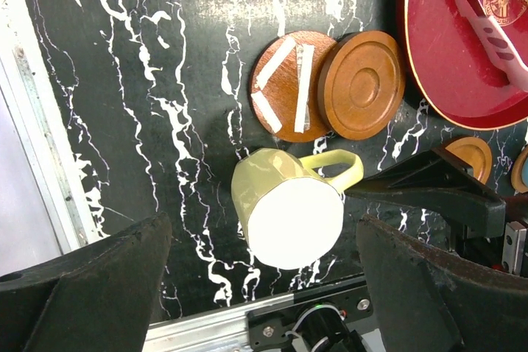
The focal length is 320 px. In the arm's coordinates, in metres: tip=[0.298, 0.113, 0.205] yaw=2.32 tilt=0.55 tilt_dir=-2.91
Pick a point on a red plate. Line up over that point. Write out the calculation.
Red plate: pixel (471, 95)
Going straight down, the gripper lands at: (208, 124)
Offset right in the image ≈ 0.321 m
Offset up in the image ≈ 0.018 m
Image right, in the arm's axes = (cos(yaw), sin(yaw)) = (cos(2.32), sin(2.32)) = (-0.681, 0.732)
Image up, in the arm's axes = (-sin(yaw), cos(yaw)) = (-0.732, -0.681)
Move = offset right × image right + offset up × image up = 0.321 × (-0.681, 0.732) + 0.018 × (-0.732, -0.681) = (-0.232, 0.223) m
Goal = tip + move = (0.298, 0.113) + (-0.232, 0.223) = (0.066, 0.336) m
Distance to move = √((-0.232)² + 0.223²) = 0.322 m
Lined up to begin with (within 0.02 m)? 0.322 ≥ 0.02, so no
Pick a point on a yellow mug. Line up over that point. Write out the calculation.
Yellow mug: pixel (287, 200)
Going straight down, the gripper lands at: (208, 124)
Offset right in the image ≈ 0.042 m
Offset up in the image ≈ -0.035 m
Image right, in the arm's axes = (cos(yaw), sin(yaw)) = (cos(2.32), sin(2.32)) = (-0.681, 0.732)
Image up, in the arm's axes = (-sin(yaw), cos(yaw)) = (-0.732, -0.681)
Move = offset right × image right + offset up × image up = 0.042 × (-0.681, 0.732) + (-0.035) × (-0.732, -0.681) = (-0.003, 0.055) m
Goal = tip + move = (0.298, 0.113) + (-0.003, 0.055) = (0.295, 0.168) m
Distance to move = √((-0.003)² + 0.055²) = 0.055 m
Lined up to begin with (within 0.02 m)? 0.055 ≥ 0.02, so no
